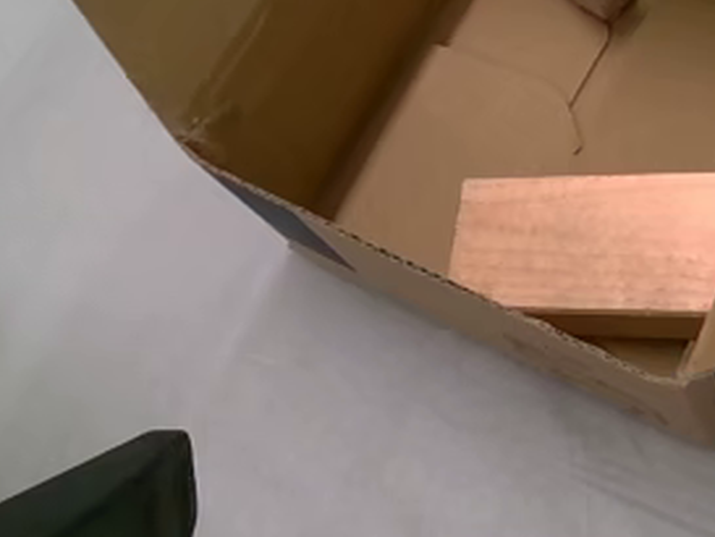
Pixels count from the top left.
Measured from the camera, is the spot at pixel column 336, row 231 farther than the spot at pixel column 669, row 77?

no

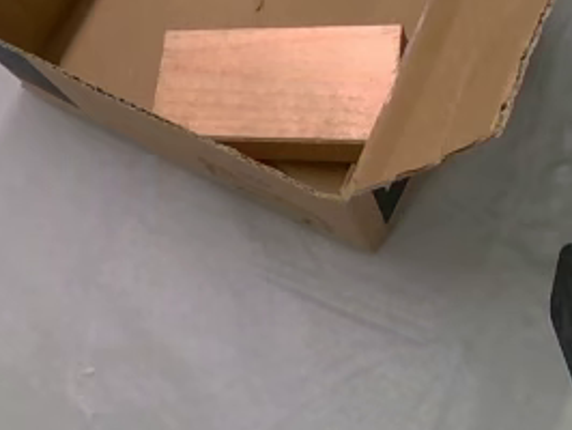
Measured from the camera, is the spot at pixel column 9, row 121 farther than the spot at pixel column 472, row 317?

yes

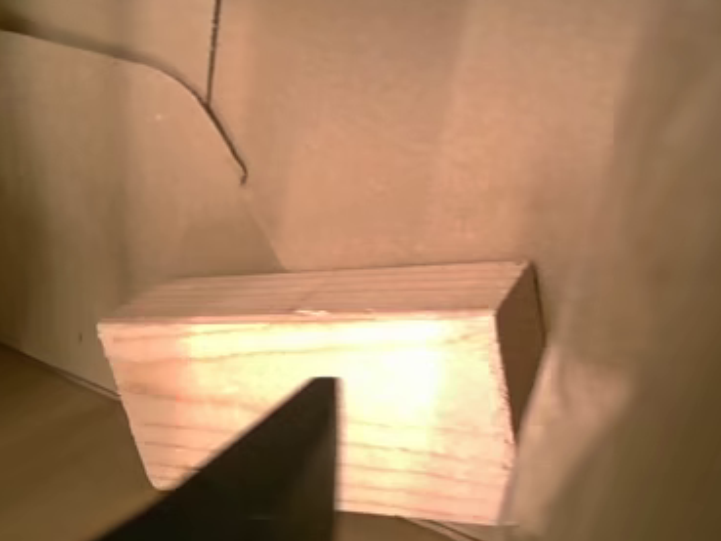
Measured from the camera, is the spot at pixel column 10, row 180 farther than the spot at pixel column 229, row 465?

yes

